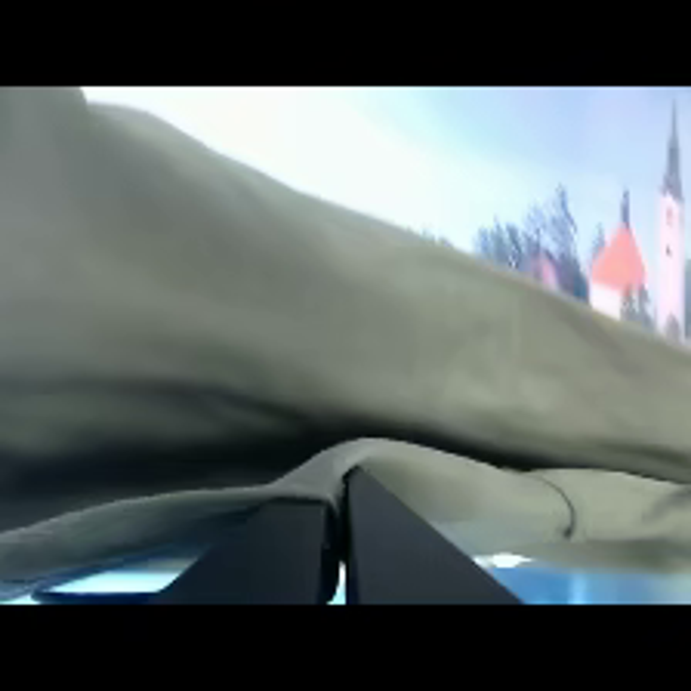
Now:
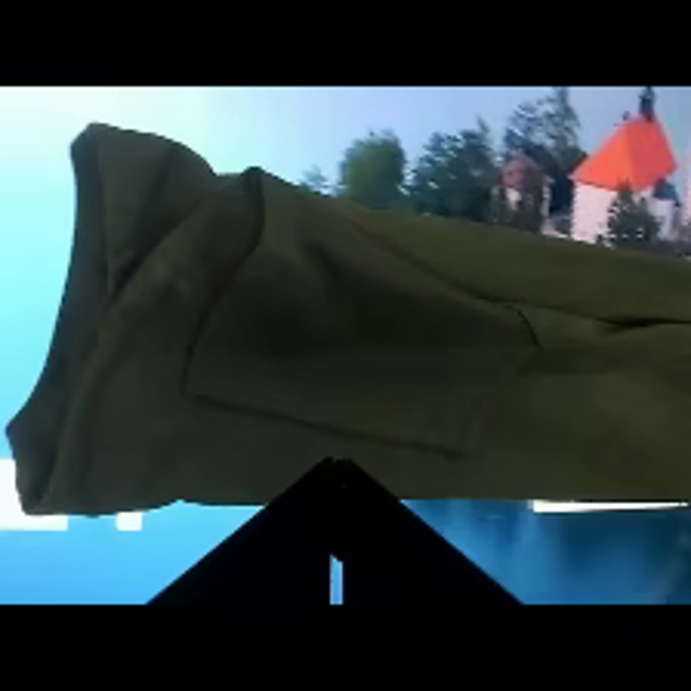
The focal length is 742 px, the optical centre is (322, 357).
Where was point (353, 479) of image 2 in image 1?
on the gripper
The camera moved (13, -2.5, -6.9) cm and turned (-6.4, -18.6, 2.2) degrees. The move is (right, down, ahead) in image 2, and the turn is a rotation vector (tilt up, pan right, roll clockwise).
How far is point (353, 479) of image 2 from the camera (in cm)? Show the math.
In image 1: it moves with the camera, so can't triangulate
Estimated depth ~ 14.8 cm
